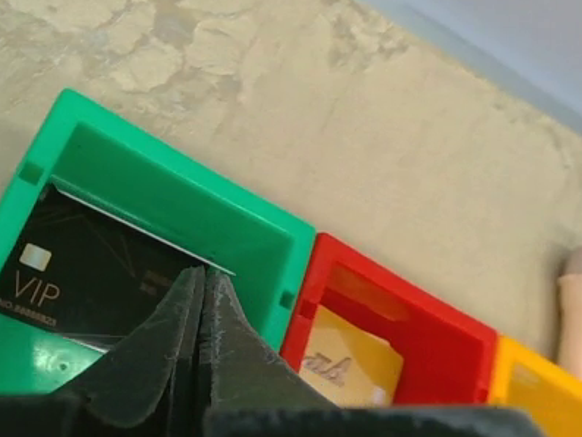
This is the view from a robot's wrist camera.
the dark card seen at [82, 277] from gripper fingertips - 11.4 centimetres.
